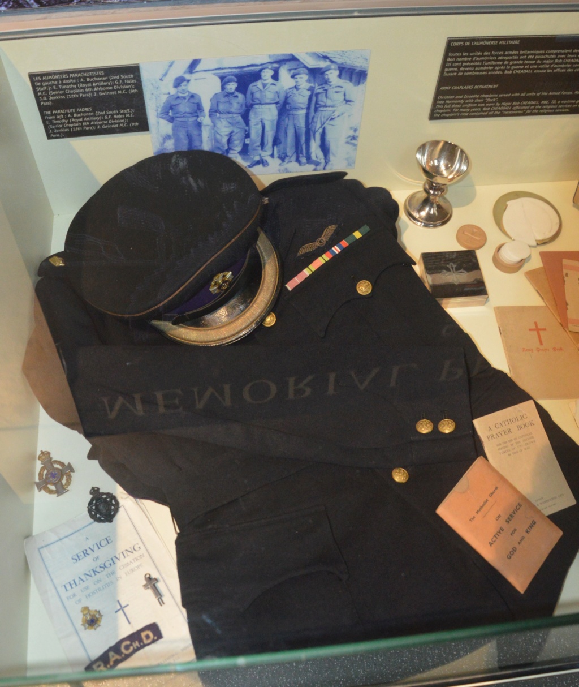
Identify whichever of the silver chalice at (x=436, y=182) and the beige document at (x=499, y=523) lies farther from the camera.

the silver chalice

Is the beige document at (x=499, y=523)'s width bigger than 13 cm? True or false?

false

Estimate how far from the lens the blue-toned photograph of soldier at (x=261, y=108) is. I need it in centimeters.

114.0 cm

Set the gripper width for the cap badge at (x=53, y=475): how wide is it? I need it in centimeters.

4.5 cm

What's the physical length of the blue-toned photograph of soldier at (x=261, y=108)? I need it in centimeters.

25.4 cm

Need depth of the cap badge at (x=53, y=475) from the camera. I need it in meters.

1.049 m

